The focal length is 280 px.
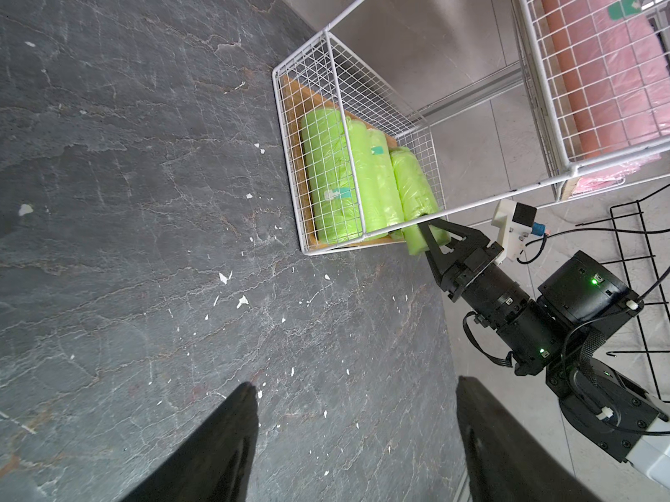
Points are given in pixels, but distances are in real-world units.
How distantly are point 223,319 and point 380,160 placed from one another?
0.261 metres

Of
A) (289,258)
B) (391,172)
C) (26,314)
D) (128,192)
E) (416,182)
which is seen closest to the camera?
(26,314)

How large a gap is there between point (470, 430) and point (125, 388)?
18.7 cm

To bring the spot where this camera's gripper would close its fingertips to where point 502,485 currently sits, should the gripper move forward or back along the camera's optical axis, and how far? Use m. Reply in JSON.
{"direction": "back", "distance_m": 0.024}

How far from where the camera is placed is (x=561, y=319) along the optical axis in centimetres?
27.2

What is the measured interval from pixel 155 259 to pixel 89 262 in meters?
0.033

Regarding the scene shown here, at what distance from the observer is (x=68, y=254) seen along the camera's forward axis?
0.553ft

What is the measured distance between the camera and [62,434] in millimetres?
156

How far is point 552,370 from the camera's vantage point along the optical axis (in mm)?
277

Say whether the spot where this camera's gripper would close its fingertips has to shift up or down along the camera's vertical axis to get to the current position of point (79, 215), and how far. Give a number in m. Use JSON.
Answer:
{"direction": "up", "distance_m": 0.066}

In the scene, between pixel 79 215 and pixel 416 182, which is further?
pixel 416 182

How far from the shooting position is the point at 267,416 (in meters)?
0.243

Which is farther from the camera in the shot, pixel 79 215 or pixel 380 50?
pixel 380 50

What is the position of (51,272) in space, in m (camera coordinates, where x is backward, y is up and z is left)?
(-0.163, -0.011, 0.149)

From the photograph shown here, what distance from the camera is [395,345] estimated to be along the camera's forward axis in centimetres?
42.5

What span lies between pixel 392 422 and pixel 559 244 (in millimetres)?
472

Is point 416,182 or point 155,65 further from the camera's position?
point 416,182

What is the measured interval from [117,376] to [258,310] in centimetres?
10.0

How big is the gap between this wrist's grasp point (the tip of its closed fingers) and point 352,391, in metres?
0.256

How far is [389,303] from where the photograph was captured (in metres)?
0.435

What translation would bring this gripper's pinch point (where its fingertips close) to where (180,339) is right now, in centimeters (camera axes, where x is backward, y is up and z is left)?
(-10.7, -0.9, 11.2)

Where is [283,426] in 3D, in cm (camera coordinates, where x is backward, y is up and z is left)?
(-25.4, -14.1, 4.3)

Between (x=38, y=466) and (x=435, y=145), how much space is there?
0.772 metres

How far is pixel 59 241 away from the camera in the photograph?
0.167 metres

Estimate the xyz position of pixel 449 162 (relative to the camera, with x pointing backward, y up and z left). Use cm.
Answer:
(-68.1, 21.1, -29.3)

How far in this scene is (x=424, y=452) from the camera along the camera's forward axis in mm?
432

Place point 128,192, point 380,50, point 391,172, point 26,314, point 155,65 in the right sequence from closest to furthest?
point 26,314
point 128,192
point 155,65
point 391,172
point 380,50
